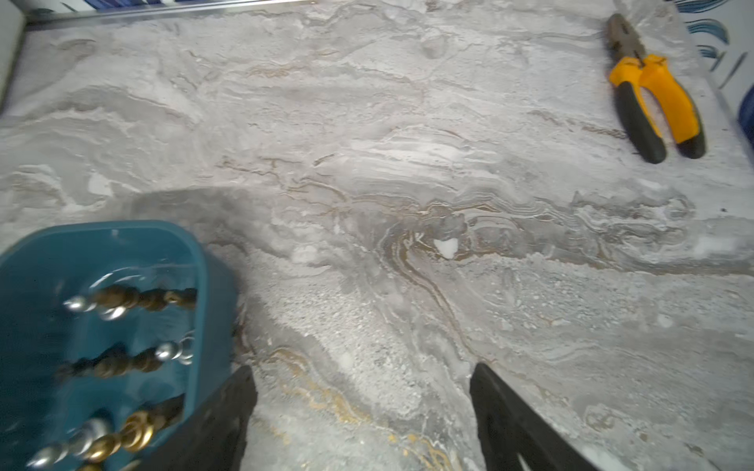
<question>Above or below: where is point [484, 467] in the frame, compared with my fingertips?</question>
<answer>Below.</answer>
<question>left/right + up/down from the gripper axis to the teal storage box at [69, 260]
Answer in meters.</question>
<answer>0.244 meters left; 0.030 meters down.</answer>
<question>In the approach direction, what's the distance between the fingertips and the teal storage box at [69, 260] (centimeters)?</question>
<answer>11.8 centimeters.</answer>
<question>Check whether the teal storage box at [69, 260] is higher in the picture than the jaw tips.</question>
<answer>Yes.</answer>
